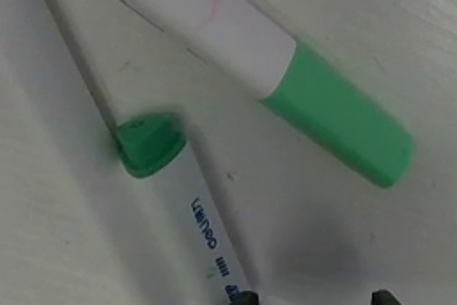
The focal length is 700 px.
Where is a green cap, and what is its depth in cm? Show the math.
Position in the image: (314, 98)
Edge pixels: (322, 145), (361, 93)
Span in pixels = √((361 − 322)² + (145 − 93)²) = 65 px
Real span ≈ 1.2 cm
Distance from the camera = focal length × real span / span in pixels = 700 × 1.2 / 65 = 12.9 cm
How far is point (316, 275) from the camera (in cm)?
15.7
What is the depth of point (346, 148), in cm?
12.7
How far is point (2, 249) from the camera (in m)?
0.148
